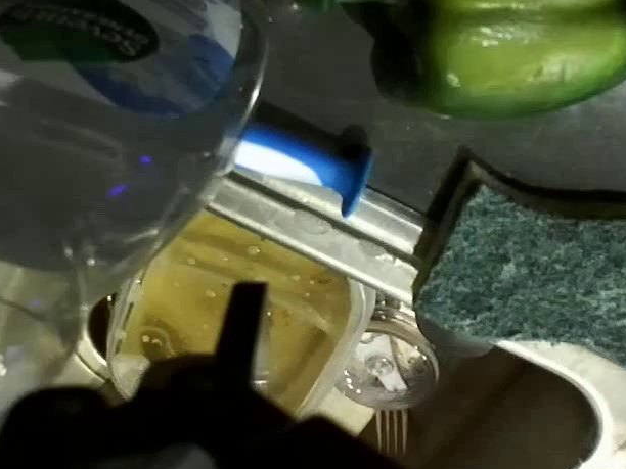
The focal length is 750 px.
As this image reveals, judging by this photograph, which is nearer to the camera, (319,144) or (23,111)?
(23,111)

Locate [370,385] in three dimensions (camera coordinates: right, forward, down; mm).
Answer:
(44, 562, 114)

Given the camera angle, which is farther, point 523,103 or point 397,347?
point 397,347

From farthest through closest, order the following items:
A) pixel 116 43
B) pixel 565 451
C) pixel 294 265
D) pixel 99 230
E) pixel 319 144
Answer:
pixel 294 265 > pixel 565 451 > pixel 319 144 > pixel 116 43 > pixel 99 230

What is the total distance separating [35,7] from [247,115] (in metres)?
0.07

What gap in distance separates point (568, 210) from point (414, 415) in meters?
0.31

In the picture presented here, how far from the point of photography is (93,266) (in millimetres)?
160

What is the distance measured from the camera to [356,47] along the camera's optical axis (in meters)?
0.29

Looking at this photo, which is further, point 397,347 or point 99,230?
point 397,347

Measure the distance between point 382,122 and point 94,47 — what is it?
146 mm

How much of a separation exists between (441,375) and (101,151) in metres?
0.42

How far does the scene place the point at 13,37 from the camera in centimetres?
18.4

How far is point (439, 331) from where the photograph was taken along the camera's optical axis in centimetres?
49.8

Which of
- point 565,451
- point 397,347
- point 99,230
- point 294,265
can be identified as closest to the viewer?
point 99,230

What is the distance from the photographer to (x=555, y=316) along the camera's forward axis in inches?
12.75

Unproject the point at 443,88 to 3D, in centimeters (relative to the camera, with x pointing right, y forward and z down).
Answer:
(3.6, 20.4, -4.0)

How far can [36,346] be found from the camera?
0.14m

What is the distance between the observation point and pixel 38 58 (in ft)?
0.58

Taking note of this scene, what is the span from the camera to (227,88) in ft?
0.71

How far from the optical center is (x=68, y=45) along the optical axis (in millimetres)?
185

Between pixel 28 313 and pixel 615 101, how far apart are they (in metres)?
0.24

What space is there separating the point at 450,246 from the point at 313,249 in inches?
2.55

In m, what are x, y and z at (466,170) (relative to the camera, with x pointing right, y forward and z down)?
(0.065, 0.313, -0.027)
